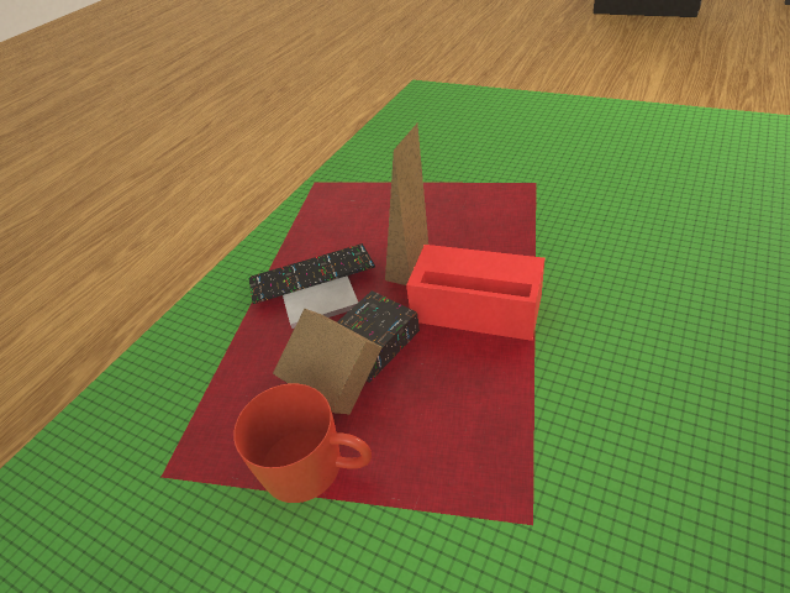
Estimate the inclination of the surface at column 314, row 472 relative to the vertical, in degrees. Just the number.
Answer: 4
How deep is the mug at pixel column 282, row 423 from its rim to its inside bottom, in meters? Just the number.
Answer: 0.072
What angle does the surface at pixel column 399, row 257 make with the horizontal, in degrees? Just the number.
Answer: 90
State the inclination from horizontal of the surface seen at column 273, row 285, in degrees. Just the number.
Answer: 10
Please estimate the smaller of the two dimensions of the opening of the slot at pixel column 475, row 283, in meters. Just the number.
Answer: 0.021
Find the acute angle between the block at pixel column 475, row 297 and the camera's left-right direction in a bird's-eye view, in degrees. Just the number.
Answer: 18
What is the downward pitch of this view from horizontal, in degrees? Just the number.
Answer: 43
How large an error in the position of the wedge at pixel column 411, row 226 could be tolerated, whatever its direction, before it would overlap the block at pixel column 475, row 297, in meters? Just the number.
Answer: 0.017
